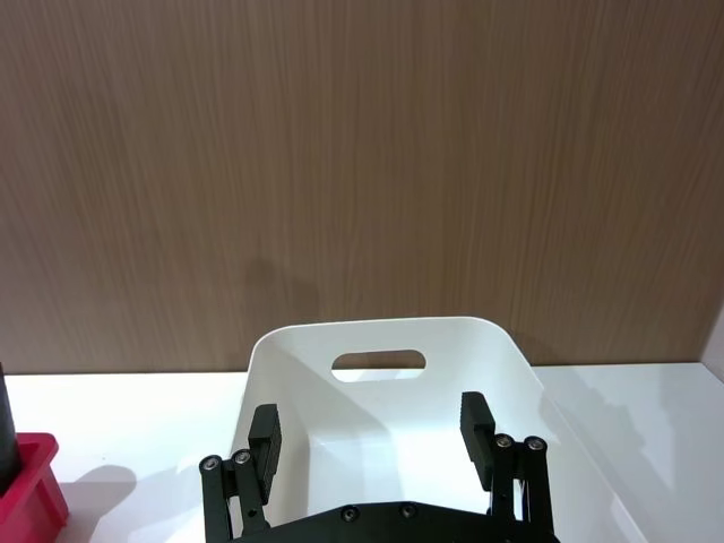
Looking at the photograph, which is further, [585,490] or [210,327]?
[210,327]

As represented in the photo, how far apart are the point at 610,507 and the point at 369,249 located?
0.28 metres

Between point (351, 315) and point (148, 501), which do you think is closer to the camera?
point (148, 501)

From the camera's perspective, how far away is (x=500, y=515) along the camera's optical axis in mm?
120

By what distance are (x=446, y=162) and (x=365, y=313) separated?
17.2cm

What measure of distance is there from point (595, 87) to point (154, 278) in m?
0.44

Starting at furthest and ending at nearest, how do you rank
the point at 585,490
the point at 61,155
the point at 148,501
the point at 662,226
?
the point at 662,226
the point at 61,155
the point at 148,501
the point at 585,490

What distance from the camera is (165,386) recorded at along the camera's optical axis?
0.48m

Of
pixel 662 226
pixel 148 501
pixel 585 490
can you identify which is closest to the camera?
pixel 585 490

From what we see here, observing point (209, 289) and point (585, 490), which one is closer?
point (585, 490)

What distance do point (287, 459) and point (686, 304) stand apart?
0.43 m

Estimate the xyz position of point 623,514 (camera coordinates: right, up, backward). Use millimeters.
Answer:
(127, -117, -213)

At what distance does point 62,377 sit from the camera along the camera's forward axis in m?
0.49

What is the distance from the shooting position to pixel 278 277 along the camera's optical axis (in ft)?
1.45

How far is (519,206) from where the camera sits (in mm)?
410

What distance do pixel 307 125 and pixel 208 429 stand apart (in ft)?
0.96

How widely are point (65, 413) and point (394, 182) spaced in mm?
399

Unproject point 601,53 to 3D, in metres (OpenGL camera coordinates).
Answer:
(0.193, 0.174, -0.352)

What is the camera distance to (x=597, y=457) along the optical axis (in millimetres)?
388

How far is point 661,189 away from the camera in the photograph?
15.86 inches

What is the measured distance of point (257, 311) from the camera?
46.1cm

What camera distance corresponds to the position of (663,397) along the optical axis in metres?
0.45

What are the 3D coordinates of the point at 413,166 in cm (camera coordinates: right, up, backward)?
(4.7, 9.3, -39.3)
